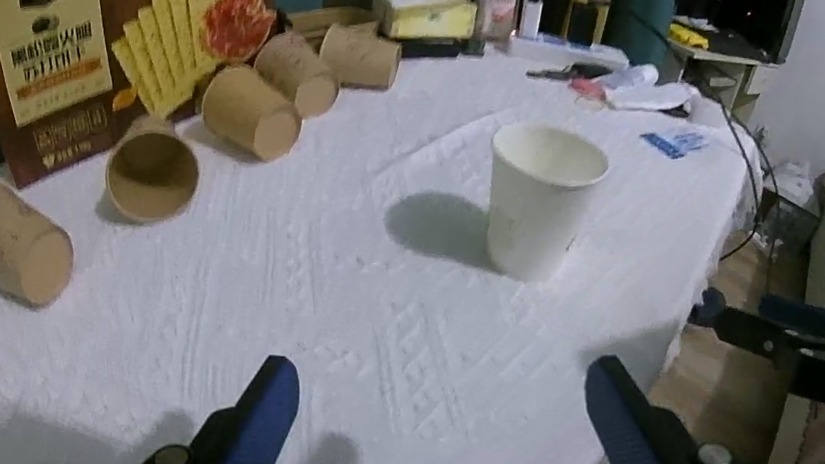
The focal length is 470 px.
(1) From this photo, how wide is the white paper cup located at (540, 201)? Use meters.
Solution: Best guess: 0.061 meters.
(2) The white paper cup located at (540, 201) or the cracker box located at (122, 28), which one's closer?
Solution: The nearer one is the white paper cup.
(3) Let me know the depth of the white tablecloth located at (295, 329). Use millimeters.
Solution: Looks like 252 millimeters.
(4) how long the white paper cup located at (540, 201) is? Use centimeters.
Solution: Estimated 10.4 centimeters.
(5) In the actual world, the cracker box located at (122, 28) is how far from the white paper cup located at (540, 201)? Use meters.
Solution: 0.416 meters
